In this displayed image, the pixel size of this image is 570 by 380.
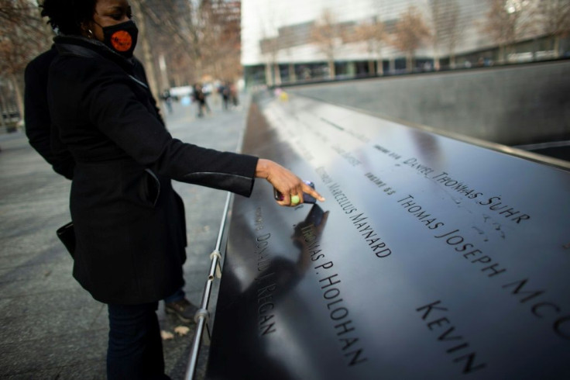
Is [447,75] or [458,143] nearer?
[458,143]

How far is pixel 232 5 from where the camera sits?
3269 cm

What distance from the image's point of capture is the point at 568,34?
1513 centimetres

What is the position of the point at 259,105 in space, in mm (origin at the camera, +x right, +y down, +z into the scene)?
(-769, -2591, 10992)

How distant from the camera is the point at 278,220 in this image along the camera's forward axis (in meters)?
1.85

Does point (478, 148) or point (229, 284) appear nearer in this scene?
point (229, 284)

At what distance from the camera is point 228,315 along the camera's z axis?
1234 mm

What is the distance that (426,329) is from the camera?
3.03ft

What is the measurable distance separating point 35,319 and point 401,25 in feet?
169

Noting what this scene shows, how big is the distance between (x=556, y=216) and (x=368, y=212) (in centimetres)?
69

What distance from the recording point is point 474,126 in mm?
14352

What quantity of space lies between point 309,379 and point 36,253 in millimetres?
3365

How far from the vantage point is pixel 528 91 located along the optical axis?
42.3 ft

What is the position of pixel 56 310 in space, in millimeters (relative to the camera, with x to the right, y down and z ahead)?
(-1722, 906, 2707)

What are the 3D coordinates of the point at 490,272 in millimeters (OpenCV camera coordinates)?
(595, 239, 1041)

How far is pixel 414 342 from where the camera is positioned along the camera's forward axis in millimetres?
899

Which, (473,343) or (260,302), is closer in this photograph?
(473,343)

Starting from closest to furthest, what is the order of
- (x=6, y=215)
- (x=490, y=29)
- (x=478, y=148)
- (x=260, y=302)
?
(x=260, y=302) → (x=478, y=148) → (x=6, y=215) → (x=490, y=29)

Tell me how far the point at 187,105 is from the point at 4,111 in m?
31.7

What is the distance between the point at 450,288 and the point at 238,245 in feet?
3.18

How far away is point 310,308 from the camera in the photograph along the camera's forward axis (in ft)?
3.68

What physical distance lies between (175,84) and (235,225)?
74.5 m

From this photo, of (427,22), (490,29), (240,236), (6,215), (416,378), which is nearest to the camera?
(416,378)
